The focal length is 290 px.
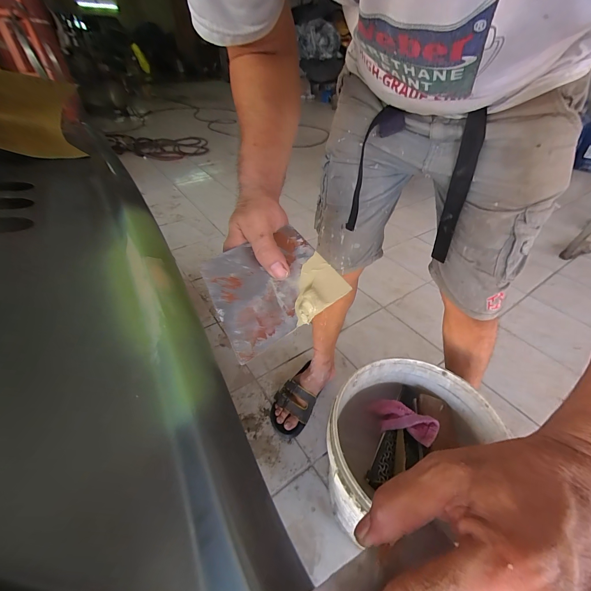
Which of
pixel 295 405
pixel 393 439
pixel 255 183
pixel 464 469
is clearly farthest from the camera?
pixel 295 405

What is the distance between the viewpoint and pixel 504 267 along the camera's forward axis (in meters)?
0.502

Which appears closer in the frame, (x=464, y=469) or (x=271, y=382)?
(x=464, y=469)

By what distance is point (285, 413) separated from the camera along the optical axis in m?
0.804

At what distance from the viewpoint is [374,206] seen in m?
0.549

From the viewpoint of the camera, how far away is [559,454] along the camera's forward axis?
14.7cm

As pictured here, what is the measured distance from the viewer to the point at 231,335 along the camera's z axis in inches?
9.66

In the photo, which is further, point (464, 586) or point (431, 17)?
point (431, 17)

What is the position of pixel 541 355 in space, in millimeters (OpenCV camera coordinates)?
(870, 211, 1008)

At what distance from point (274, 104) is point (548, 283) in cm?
147.7

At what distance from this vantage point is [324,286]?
0.992 ft

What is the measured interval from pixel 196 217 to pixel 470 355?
162.6 centimetres

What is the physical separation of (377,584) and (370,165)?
54.0 cm

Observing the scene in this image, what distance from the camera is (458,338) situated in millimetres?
632

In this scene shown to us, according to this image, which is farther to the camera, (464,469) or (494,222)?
(494,222)

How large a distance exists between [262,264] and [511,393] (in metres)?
0.997

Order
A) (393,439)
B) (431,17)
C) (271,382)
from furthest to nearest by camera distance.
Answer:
(271,382), (393,439), (431,17)

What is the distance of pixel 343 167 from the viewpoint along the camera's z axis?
53.1 cm

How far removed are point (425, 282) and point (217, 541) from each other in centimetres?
132.3

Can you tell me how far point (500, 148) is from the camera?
0.425 metres

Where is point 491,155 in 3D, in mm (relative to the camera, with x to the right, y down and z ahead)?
(298, -213, 434)

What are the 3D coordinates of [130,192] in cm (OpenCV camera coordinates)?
(-25.9, -16.2, 44.9)

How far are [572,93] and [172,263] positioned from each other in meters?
0.583
